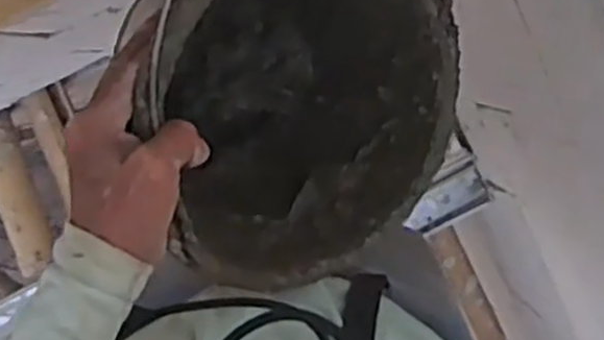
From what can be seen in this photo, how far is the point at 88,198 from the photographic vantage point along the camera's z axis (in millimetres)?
432

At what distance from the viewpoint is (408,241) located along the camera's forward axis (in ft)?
2.609

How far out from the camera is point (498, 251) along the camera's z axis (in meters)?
1.707

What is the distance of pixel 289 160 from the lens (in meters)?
0.665

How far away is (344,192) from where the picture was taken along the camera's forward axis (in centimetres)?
61.9

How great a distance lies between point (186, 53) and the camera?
0.614 m

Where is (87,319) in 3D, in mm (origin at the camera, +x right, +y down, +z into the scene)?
(-112, 77, 431)

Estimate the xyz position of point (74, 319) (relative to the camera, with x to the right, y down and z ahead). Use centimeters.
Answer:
(-11.8, 7.7, 42.7)

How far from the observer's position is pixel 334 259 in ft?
1.888

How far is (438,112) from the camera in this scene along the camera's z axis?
23.38 inches

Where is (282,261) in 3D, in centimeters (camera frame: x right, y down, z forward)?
(-1.4, 6.1, 56.7)

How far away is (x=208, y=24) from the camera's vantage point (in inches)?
24.65
